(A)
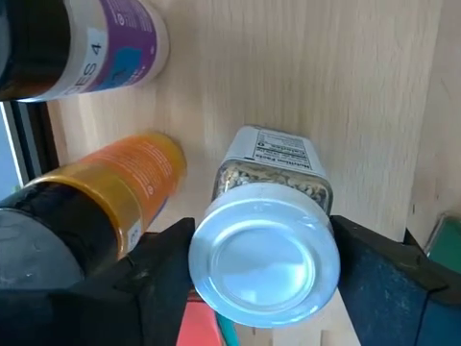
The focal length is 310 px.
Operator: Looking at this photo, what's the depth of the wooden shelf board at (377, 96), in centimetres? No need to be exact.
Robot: About 17 cm from the camera.
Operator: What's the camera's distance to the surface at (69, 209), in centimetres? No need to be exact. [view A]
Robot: About 10 cm.
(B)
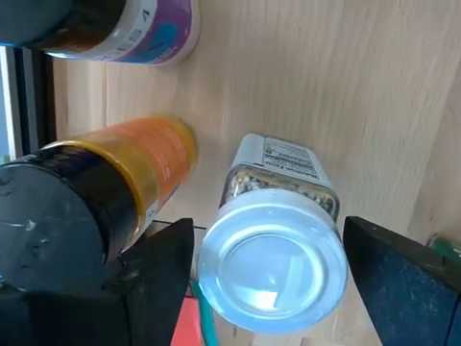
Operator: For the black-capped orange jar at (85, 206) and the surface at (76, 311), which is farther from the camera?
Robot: The farther one is the black-capped orange jar at (85, 206).
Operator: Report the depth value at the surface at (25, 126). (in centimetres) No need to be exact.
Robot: Around 24 cm.
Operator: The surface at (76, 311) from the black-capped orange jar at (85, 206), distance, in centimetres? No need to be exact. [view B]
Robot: They're about 5 cm apart.
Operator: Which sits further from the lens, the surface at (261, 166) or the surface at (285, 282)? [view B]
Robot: The farther one is the surface at (261, 166).
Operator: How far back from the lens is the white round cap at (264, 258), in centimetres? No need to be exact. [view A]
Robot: Roughly 8 cm.
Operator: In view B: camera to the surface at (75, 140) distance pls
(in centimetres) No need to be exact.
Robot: The camera is 11 cm from the surface at (75, 140).
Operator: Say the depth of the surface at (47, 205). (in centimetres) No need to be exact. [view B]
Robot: It's roughly 9 cm from the lens.
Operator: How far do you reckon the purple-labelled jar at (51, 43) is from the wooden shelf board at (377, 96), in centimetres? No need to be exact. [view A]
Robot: Estimated: 15 cm.
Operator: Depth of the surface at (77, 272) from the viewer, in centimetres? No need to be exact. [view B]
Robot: Estimated at 10 cm.
